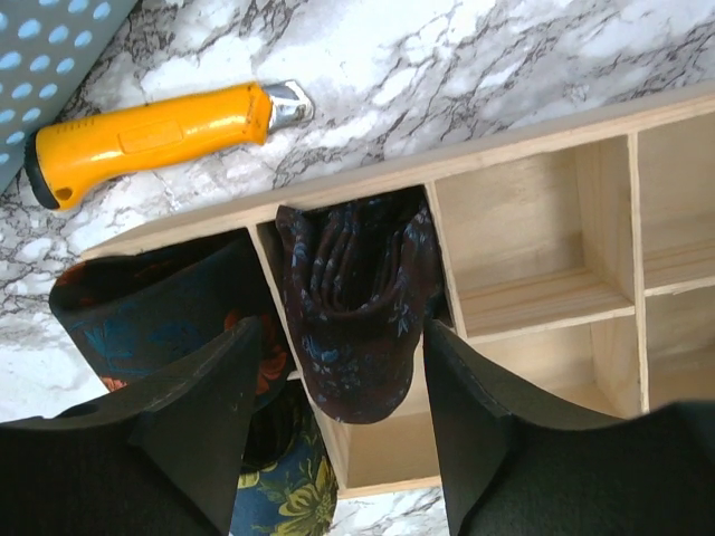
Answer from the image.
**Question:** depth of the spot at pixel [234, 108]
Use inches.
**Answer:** 7.9 in

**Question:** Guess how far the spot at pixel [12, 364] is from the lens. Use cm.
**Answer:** 27.9 cm

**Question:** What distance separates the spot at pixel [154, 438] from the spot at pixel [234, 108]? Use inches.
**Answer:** 6.5 in

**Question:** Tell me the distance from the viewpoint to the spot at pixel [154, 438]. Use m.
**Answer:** 0.071 m

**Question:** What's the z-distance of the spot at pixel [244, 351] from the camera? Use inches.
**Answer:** 4.9 in

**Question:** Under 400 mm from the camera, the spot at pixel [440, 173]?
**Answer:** yes

